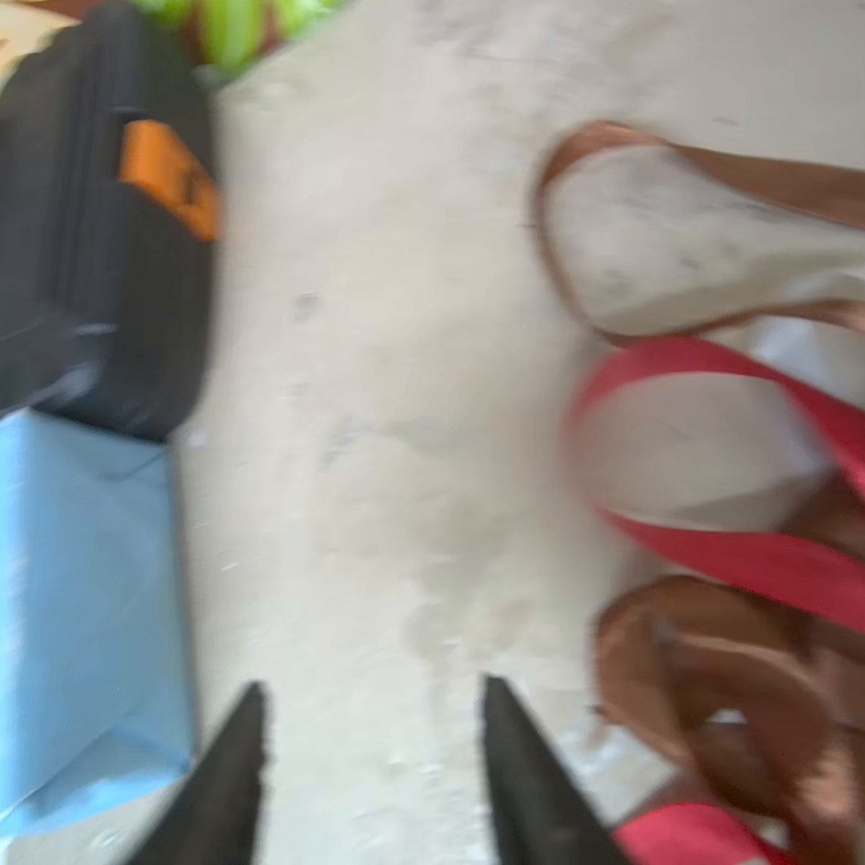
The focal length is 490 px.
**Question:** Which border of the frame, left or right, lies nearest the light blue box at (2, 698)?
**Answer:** left

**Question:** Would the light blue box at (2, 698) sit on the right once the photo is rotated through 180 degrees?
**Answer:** yes

